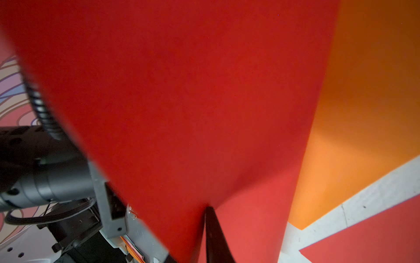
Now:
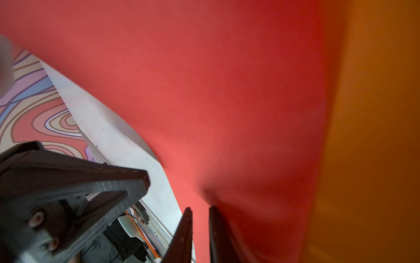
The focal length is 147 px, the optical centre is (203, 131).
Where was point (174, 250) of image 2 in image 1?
on the gripper
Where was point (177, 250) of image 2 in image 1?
on the gripper
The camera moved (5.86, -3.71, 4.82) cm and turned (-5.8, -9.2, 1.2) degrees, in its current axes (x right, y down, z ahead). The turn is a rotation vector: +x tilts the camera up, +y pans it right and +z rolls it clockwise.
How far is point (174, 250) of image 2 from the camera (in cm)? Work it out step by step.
Match in image 1: it moves with the camera, so can't triangulate
Depth by eye ≈ 6.2 cm
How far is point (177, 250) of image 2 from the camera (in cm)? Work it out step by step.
Match in image 1: it moves with the camera, so can't triangulate
Depth by eye ≈ 6.2 cm
